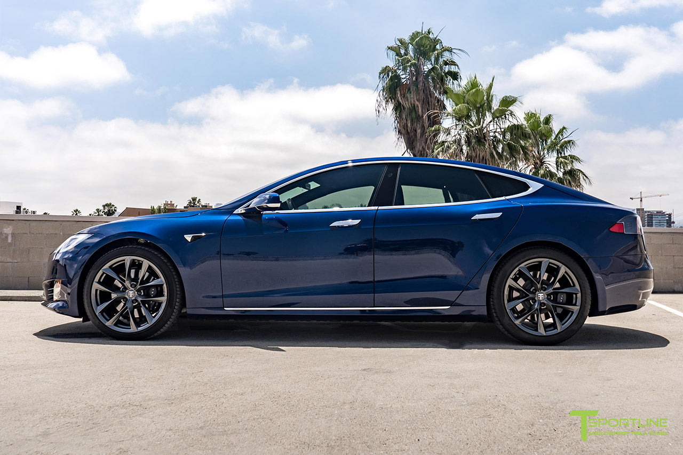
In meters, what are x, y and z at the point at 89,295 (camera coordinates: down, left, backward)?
(0.56, 2.07, -4.59)

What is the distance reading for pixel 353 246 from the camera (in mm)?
4379

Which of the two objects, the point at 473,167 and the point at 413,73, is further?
the point at 413,73

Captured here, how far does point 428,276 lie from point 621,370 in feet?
4.77

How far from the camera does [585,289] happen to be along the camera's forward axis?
4.33 m

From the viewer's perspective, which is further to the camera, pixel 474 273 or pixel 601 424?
pixel 474 273

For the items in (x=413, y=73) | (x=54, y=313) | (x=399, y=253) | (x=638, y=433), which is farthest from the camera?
(x=413, y=73)

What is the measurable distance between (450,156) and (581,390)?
63.5 ft

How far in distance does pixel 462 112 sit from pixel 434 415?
827 inches

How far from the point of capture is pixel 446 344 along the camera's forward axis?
4.45 m

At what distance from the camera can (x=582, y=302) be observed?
4.34 metres

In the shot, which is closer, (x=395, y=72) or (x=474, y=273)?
(x=474, y=273)

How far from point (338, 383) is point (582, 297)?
86.7 inches

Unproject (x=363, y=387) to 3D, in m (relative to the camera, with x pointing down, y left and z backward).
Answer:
(0.91, -0.12, -3.17)

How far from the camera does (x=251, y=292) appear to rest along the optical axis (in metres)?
4.45

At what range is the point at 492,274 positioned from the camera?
4395mm

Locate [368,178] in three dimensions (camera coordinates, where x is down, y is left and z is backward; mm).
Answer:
(-409, -225, -4672)

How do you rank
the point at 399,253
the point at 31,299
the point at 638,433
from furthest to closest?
the point at 31,299 → the point at 399,253 → the point at 638,433

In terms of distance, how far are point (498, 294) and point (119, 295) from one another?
304cm

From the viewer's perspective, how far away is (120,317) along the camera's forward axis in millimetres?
4613

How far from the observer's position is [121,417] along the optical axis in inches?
105

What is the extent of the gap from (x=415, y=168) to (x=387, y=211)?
0.51m

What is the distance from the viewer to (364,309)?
14.3 ft
